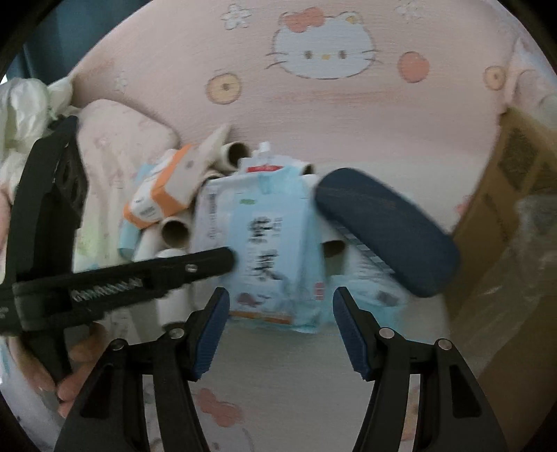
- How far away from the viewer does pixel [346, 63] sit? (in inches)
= 10.5
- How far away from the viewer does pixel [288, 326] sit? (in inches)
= 6.9
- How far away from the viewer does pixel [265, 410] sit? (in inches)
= 6.1
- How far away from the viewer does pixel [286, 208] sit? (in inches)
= 8.0
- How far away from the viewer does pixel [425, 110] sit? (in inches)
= 10.7
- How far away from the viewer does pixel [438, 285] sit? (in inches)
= 5.2
